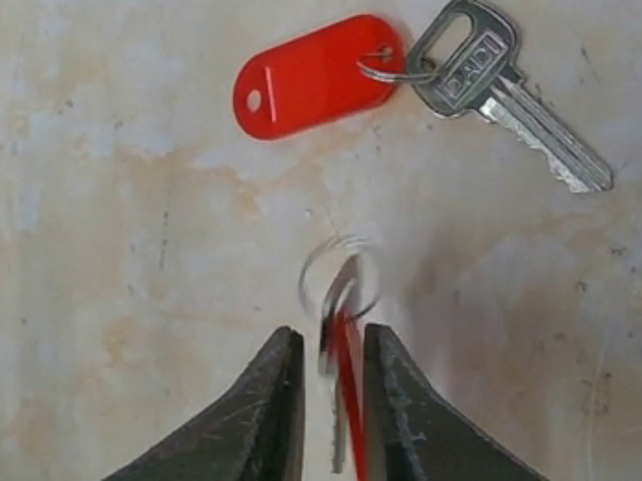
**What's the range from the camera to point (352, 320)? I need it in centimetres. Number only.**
18.5

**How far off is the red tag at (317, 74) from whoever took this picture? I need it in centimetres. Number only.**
19.0

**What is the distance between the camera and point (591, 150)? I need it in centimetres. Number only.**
15.7

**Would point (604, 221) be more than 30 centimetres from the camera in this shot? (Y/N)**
N

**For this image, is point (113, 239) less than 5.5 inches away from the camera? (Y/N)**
N

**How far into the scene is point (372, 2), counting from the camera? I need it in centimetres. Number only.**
18.5

